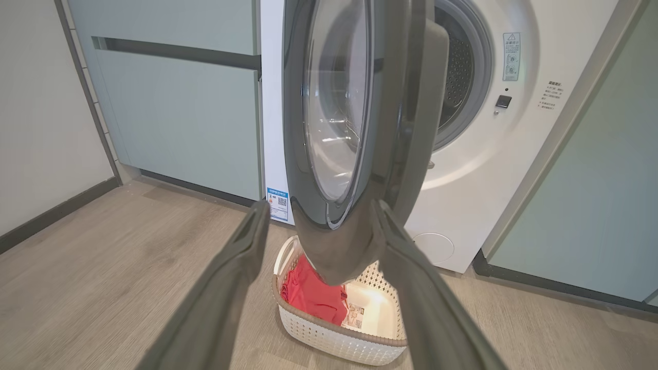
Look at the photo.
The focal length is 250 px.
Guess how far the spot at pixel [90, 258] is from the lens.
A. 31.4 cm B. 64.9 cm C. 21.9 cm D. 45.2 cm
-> B
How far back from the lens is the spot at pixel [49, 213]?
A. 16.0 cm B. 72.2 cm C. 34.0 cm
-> B
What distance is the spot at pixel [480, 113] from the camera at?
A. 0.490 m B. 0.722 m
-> A
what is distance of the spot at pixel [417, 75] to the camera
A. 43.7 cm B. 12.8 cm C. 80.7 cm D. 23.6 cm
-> B
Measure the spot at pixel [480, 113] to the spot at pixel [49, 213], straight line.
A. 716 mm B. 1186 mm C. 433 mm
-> B
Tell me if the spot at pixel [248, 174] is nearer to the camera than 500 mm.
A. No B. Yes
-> A
